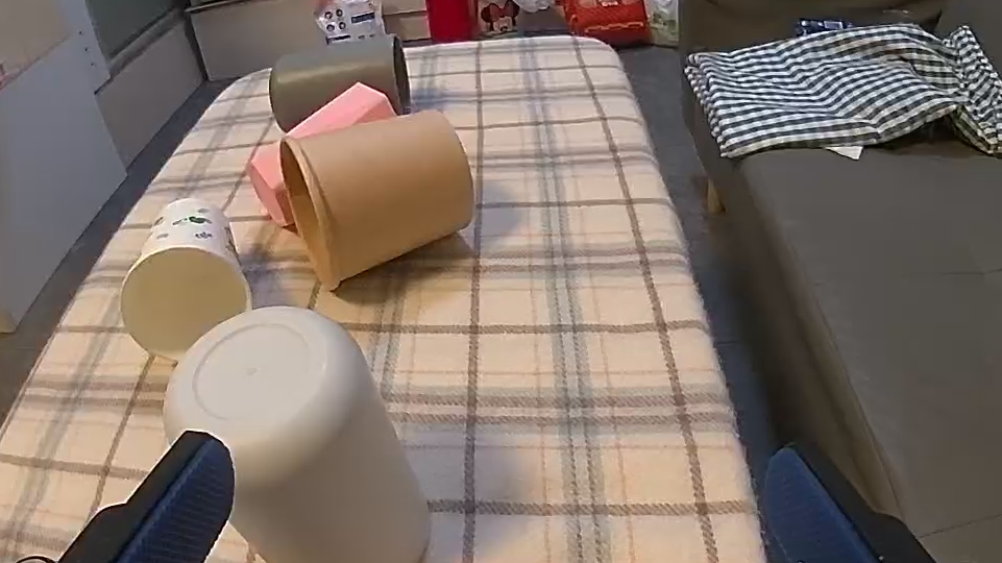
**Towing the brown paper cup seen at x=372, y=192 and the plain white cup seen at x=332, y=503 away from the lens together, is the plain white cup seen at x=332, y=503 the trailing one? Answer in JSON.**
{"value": "yes"}

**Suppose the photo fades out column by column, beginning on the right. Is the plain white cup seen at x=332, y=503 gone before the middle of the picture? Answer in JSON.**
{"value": "no"}

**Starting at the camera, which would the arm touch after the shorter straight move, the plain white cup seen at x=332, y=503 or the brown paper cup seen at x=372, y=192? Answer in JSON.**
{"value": "the plain white cup"}

